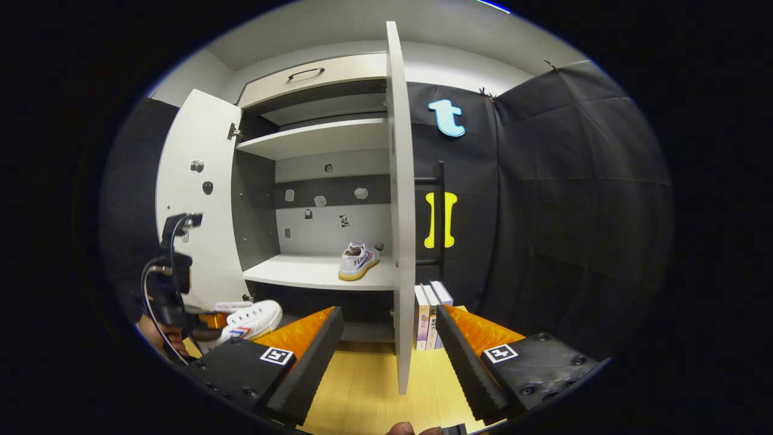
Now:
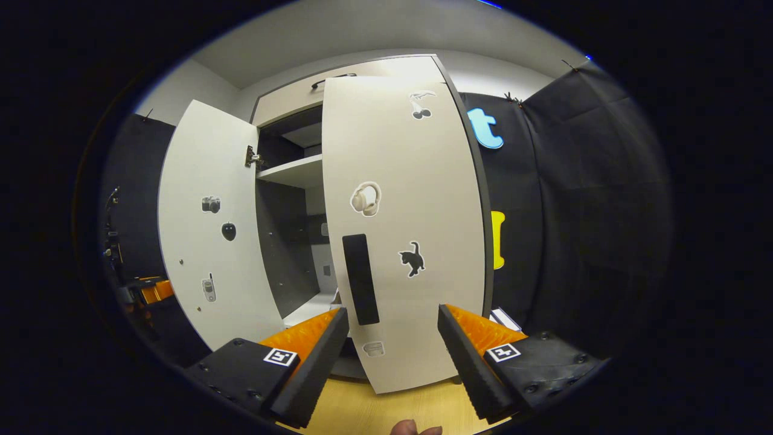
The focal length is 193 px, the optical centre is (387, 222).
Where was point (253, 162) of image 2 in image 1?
[234, 135]
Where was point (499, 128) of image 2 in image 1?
[464, 118]
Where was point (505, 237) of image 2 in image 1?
[456, 217]
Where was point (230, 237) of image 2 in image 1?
[208, 192]
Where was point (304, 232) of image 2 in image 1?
[271, 197]
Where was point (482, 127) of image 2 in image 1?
[446, 116]
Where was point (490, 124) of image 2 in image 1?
[455, 115]
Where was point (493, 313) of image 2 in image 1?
[433, 283]
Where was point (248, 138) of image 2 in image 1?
[233, 117]
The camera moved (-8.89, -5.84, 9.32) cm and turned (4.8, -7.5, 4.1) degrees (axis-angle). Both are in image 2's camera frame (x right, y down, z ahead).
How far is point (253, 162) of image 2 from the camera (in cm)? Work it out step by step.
Same point in image 1: (234, 135)
Lens distortion: too large to triangulate
Estimated depth ~ 36.6 cm
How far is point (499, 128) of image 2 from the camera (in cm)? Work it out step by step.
Same point in image 1: (464, 118)
Lens distortion: too large to triangulate
Estimated depth ~ 79.7 cm
